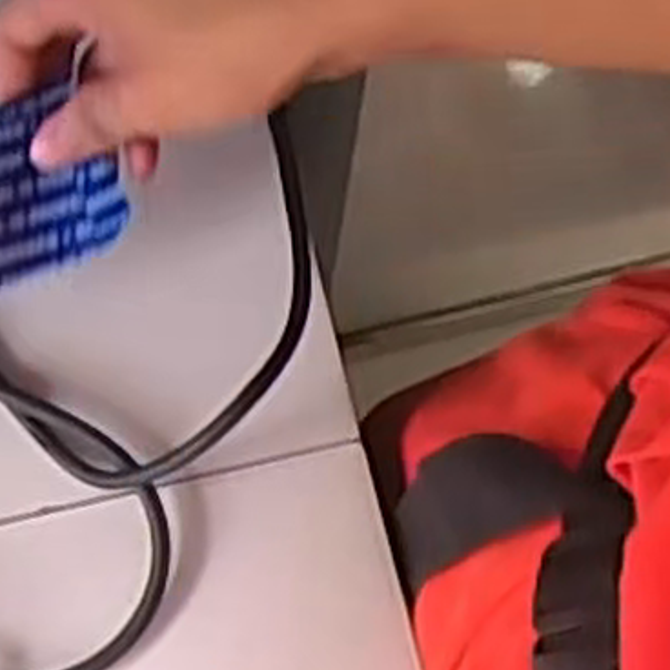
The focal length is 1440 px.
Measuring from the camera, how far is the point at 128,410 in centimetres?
51.4

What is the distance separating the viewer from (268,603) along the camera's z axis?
49.7 cm

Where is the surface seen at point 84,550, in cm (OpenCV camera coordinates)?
(-8.7, 7.5, 49.5)

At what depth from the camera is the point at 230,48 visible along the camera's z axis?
0.423 m

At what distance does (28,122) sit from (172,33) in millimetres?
77

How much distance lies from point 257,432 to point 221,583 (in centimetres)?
5.5

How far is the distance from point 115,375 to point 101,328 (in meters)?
0.021

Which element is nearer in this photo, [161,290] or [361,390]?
[161,290]

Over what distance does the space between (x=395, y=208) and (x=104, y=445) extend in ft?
3.602

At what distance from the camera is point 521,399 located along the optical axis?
0.461 metres

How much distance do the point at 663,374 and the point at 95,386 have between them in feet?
0.728

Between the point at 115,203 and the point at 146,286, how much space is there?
59mm

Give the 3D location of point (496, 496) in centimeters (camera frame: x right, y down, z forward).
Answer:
(4.5, 4.5, 40.5)

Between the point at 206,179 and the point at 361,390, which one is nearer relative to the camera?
the point at 206,179

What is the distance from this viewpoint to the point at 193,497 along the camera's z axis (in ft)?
1.649

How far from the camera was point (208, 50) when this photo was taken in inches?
16.74

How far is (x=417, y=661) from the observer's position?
19.50 inches

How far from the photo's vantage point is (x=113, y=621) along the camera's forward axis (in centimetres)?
48.7

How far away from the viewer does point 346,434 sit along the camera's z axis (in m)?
0.515

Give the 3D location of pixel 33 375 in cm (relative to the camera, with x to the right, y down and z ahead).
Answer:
(-10.9, 1.5, 51.4)
